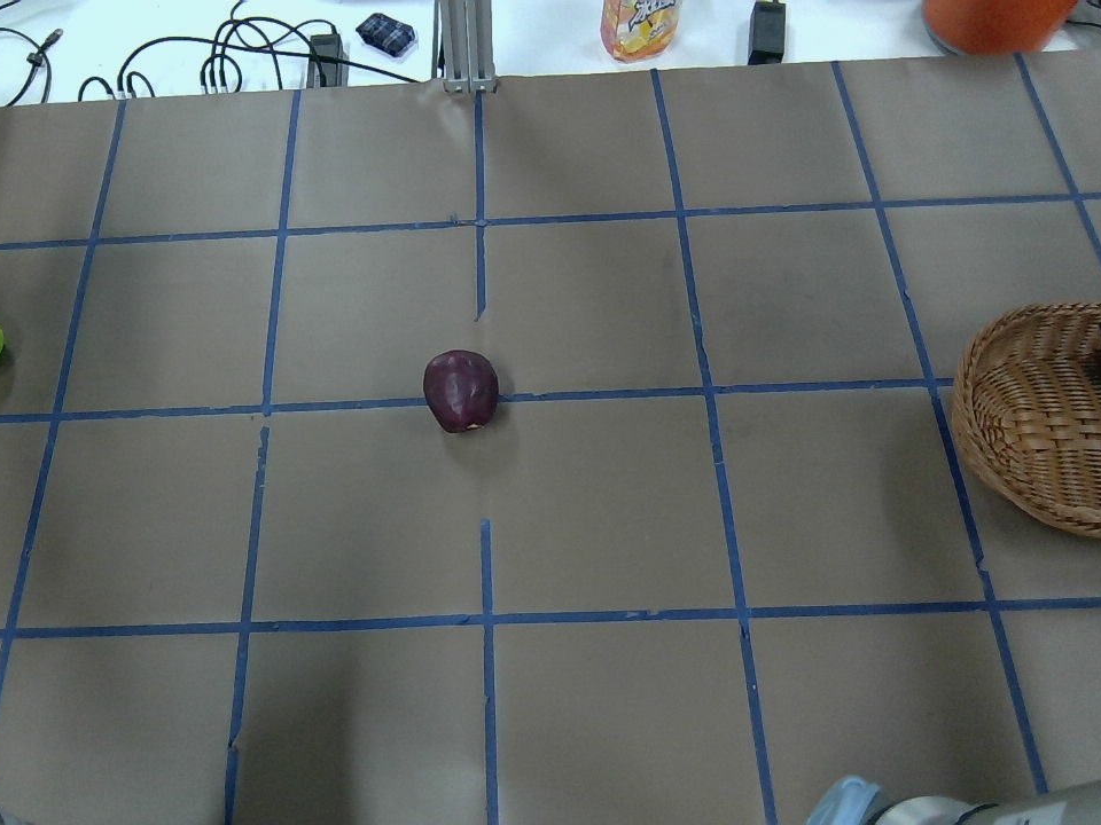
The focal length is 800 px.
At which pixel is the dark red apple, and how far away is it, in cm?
(460, 387), 81.6 cm
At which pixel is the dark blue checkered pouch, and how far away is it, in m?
(382, 32), 1.208 m
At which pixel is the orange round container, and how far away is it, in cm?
(959, 26), 111.3 cm
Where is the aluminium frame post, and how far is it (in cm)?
(468, 63), 102.3 cm
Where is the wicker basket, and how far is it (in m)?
(1054, 437), 0.809 m
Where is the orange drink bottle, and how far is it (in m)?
(629, 30), 1.138 m
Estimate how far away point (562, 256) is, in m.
0.955
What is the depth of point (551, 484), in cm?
83.9
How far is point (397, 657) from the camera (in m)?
0.774
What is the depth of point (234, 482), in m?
0.862
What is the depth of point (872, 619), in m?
0.768
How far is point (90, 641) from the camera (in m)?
0.799
